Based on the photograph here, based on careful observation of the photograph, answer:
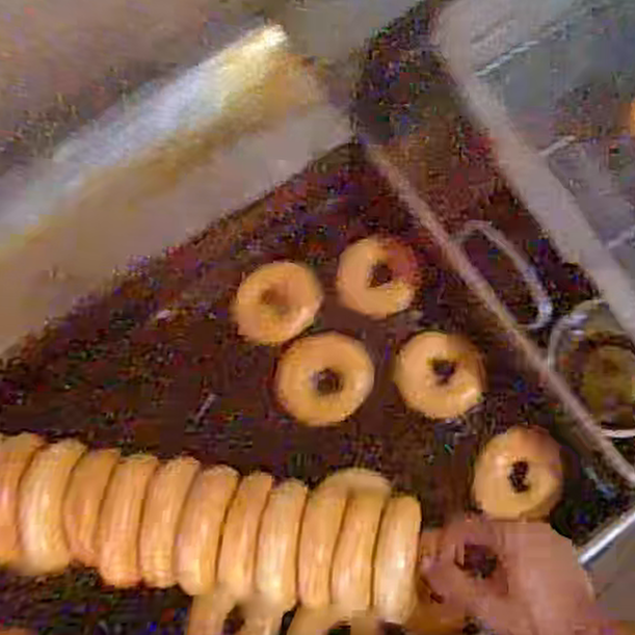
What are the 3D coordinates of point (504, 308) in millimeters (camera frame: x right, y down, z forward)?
(197, -9, 803)

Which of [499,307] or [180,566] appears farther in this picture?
[499,307]

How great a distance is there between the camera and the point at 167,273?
2.687 feet

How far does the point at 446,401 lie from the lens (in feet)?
2.67

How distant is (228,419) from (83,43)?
15.03 inches

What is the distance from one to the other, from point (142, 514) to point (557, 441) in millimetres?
379

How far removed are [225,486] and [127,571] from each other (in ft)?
0.28

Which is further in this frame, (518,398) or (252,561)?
(518,398)

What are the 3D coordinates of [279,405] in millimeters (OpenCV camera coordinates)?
(-35, 90, 848)

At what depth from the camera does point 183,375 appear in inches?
32.85

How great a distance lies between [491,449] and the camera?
78.4 centimetres

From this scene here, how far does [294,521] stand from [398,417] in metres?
0.23

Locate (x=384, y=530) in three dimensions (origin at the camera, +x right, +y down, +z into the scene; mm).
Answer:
(54, 163, 618)

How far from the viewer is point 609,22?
809mm

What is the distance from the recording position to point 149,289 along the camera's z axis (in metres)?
0.81

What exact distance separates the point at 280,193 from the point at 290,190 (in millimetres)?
11

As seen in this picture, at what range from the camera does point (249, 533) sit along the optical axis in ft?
2.08

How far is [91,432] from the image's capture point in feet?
2.62

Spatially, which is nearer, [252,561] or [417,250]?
[252,561]

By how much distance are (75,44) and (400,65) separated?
317 mm

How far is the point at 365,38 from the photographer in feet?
2.66
